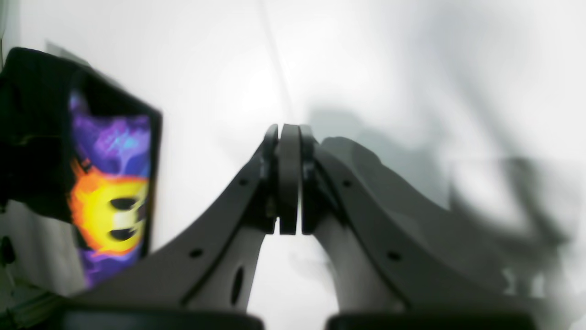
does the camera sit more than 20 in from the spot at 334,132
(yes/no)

No.

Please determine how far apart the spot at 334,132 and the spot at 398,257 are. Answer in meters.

Approx. 0.12 m.

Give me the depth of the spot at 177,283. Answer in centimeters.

Approx. 5 cm.

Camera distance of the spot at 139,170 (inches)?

Approx. 10 in.

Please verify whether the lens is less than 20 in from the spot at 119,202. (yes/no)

Yes.

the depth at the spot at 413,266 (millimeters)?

Approx. 56 mm.

